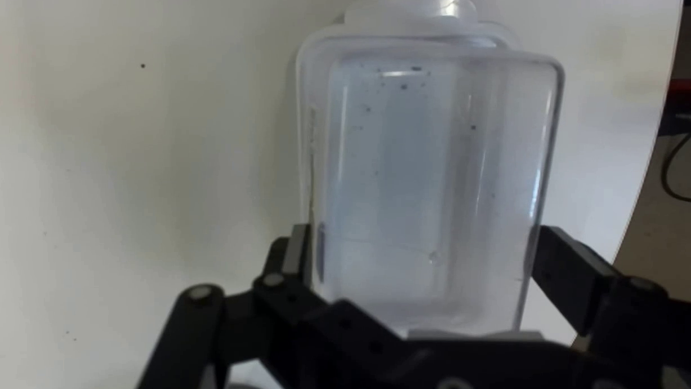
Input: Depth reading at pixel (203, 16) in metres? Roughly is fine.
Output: 0.19
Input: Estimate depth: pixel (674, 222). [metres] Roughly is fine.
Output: 1.11
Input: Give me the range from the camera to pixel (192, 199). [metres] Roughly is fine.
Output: 0.22
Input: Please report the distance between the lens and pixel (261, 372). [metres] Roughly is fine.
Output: 0.25
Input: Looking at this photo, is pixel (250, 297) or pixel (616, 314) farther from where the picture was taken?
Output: pixel (250, 297)
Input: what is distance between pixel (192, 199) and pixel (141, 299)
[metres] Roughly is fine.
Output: 0.07
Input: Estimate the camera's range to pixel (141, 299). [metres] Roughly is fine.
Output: 0.23
